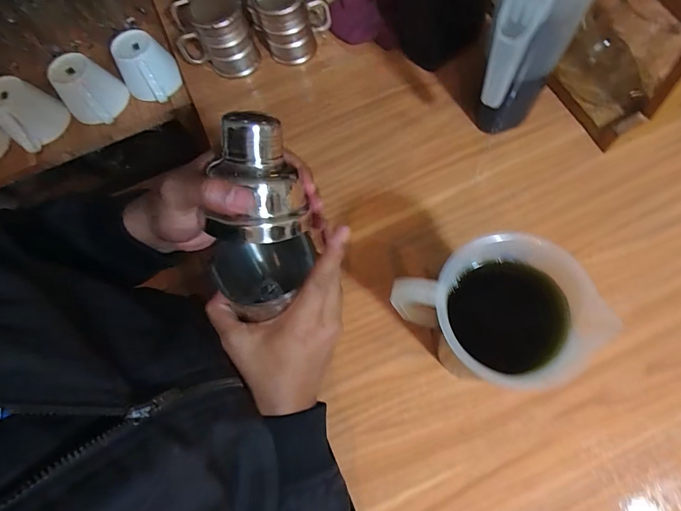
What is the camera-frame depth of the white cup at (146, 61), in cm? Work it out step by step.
Edges: (129, 29), (166, 102)
Actual span across the line of sight: about 12.7 cm
Apparent span = sqrt((166 - 129)^2 + (102 - 29)^2) = 82 px
Focal length: about 380 px
Depth = focal length * actual span / apparent span = 380 * 12.7 / 82 = 58.9 cm
